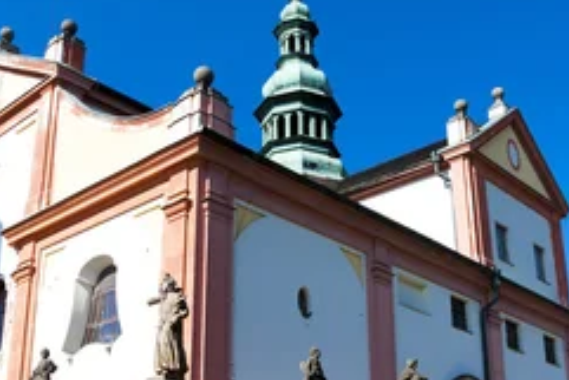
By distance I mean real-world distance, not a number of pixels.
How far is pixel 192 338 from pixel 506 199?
17.4 metres

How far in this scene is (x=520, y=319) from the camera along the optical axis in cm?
2633

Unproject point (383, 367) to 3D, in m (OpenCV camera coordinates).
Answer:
(2.40, 4.30, 19.41)

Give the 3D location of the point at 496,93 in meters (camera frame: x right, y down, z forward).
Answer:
(8.14, -3.63, 32.11)

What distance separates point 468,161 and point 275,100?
12.4m

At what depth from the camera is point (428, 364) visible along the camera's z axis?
21262 millimetres

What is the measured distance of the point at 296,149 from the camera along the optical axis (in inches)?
1417

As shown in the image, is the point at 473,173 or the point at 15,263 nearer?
the point at 15,263

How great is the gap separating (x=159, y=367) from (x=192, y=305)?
526 centimetres

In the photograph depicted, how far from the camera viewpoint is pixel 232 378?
15.5 meters

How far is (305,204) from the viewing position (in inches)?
738

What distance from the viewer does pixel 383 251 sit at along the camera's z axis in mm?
20864

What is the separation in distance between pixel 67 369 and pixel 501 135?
748 inches

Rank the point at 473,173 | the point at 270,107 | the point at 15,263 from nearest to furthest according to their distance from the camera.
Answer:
the point at 15,263 < the point at 473,173 < the point at 270,107

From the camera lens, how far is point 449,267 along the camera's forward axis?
23.3 m

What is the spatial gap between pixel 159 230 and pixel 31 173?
20.7ft

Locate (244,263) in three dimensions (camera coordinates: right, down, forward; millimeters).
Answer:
(-844, 1542, 16888)

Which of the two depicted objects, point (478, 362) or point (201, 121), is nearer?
point (201, 121)

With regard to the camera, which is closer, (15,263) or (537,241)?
(15,263)

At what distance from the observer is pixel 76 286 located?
18381mm

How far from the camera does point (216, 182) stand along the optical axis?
16724 mm

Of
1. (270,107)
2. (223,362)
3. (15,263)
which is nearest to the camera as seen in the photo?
(223,362)

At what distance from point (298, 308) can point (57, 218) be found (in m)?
6.27
